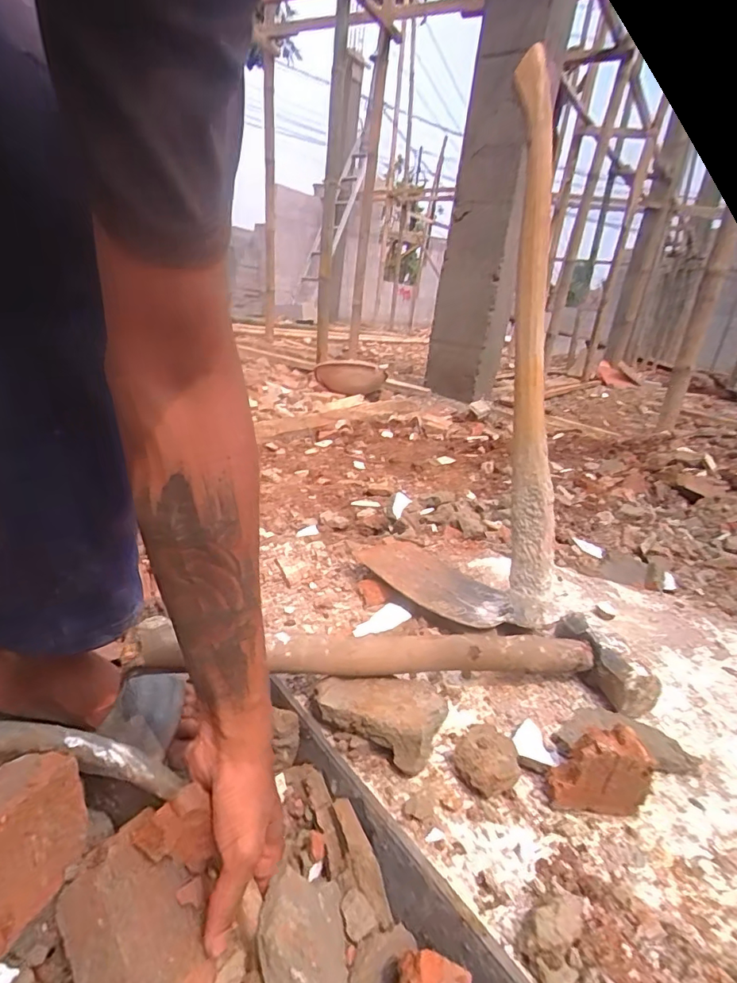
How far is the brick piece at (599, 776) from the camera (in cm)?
42.6
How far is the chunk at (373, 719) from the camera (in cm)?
47.8
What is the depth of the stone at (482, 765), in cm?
44.5
